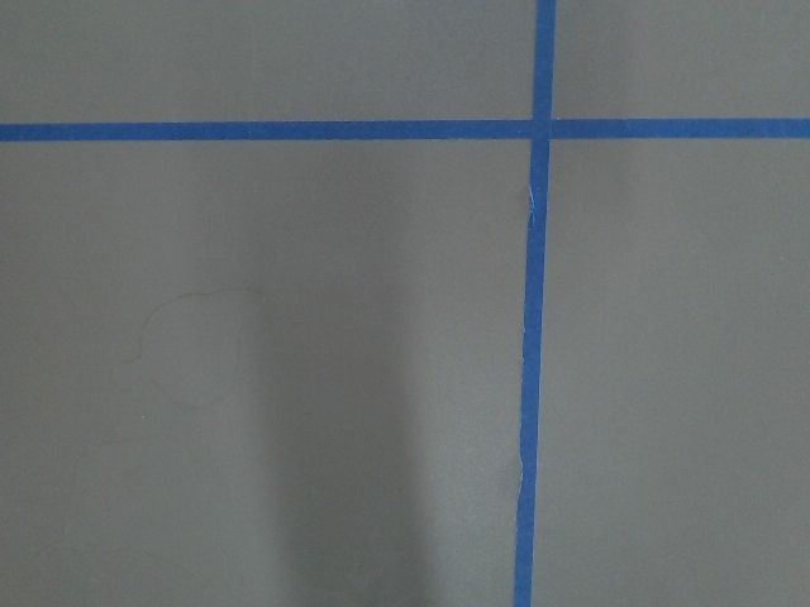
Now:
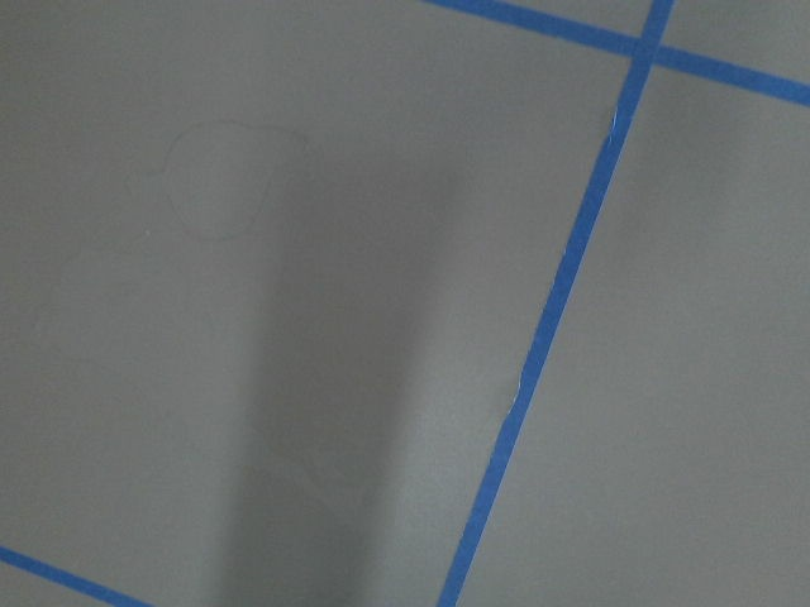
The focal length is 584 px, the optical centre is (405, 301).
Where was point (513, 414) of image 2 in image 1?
[524, 490]
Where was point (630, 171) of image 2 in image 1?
[561, 239]
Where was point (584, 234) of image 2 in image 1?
[537, 307]
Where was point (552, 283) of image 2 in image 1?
[522, 360]
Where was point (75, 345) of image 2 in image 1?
[101, 538]
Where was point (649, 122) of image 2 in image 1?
[564, 191]
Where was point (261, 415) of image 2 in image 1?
[291, 556]
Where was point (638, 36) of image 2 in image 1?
[530, 117]
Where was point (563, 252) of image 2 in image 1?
[523, 328]
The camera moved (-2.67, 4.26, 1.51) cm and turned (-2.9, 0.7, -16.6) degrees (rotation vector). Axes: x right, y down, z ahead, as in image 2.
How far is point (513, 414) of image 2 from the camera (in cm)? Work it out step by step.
Match in image 1: (524, 490)
Lens distortion: small
With the camera's turn undone = (524, 490) rotated by (2.9, -0.7, 16.6) degrees = (461, 482)
Shift in y = 482 - 414 = 68 px
Pixels from centre = 482 - 301 = 181 px
Depth = (focal length · move down - pixels from centre · move ahead) / shift = (584 · 4.26 - 181 · 1.51) / 68 = (2487.84 - 273.31) / 68 = 2214.53 / 68 = 32.6 cm
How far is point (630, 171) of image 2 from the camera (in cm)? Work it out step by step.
Match in image 1: (561, 239)
Lens distortion: small
With the camera's turn undone = (561, 239) rotated by (2.9, -0.7, 16.6) degrees = (570, 256)
Shift in y = 256 - 171 = 85 px
Pixels from centre = 256 - 301 = -45 px
Depth = (focal length · move down - pixels from centre · move ahead) / shift = (584 · 4.26 - (-45) · 1.51) / 85 = (2487.84 - (-67.95)) / 85 = 2555.79 / 85 = 30.1 cm
